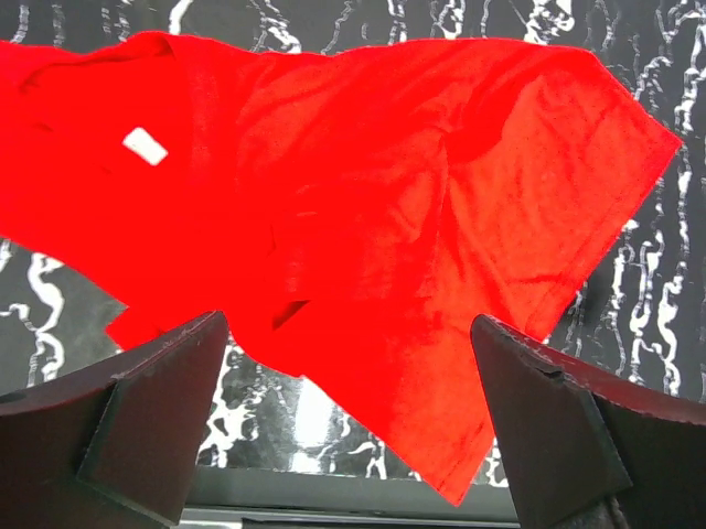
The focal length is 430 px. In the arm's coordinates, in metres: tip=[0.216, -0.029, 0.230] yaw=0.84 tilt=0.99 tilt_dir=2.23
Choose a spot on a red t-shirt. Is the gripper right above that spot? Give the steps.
Red t-shirt: at (413, 187)
Spot straight below the gripper: (284, 315)
Gap right in the picture ≈ 0.114 m
Gap up in the picture ≈ 0.117 m
Picture right, in the arm's axes = (cos(yaw), sin(yaw)) = (cos(0.84), sin(0.84)) = (0.667, 0.745)
Picture up, in the arm's axes = (-sin(yaw), cos(yaw)) = (-0.745, 0.667)
Move = gap right × picture right + gap up × picture up = 0.114 × (0.667, 0.745) + 0.117 × (-0.745, 0.667) = (-0.011, 0.163) m
Target = tip + move = (0.216, -0.029) + (-0.011, 0.163) = (0.205, 0.134) m
Distance to move = √((-0.011)² + 0.163²) = 0.163 m
Lined up (within 0.02 m)? 0.163 ≥ 0.02, so no
